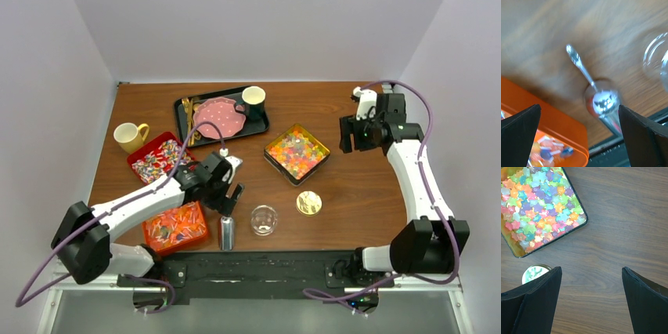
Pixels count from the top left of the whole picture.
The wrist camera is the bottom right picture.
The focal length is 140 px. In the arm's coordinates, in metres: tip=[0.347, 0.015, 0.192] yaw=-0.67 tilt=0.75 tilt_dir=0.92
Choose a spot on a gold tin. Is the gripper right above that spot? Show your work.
Gold tin: at (534, 205)
Going straight down, the gripper lands at: (592, 250)
Error right in the image: about -0.130 m
Error up in the image: about 0.101 m
Image right, in the arm's axes = (cos(yaw), sin(yaw)) = (cos(-0.67), sin(-0.67)) = (0.784, -0.621)
Image up, in the arm's axes = (-sin(yaw), cos(yaw)) = (0.621, 0.784)
Move = error right * image right + error up * image up = -0.130 * (0.784, -0.621) + 0.101 * (0.621, 0.784) = (-0.039, 0.160) m
New position = tip + move = (0.347, 0.015) + (-0.039, 0.160) = (0.308, 0.175) m
Distance to move = sqrt((-0.039)^2 + 0.160^2) = 0.165 m
Lined up (within 0.02 m)? 0.165 >= 0.02, so no
